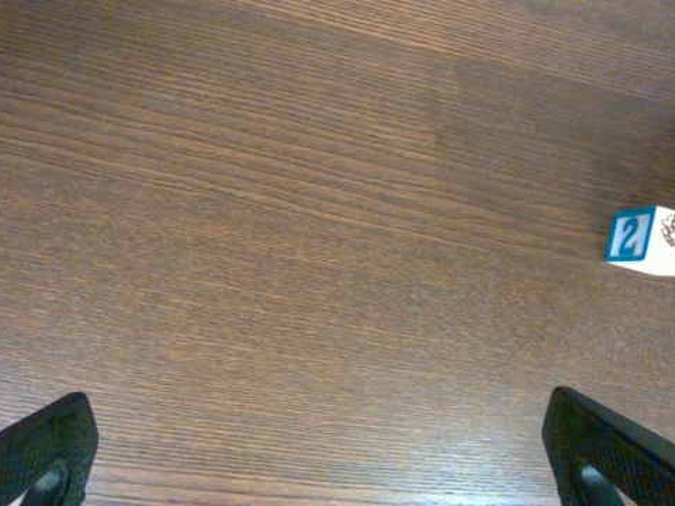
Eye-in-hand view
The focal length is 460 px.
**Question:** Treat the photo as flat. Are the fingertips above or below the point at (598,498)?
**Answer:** Above.

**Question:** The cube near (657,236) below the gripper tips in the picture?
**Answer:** No.

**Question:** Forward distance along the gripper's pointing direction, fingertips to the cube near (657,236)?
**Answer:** 5.5 in.

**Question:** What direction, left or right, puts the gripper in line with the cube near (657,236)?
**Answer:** Right.

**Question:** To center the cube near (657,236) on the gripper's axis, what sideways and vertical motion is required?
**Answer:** 6.7 in to the right, then 0.8 in down.

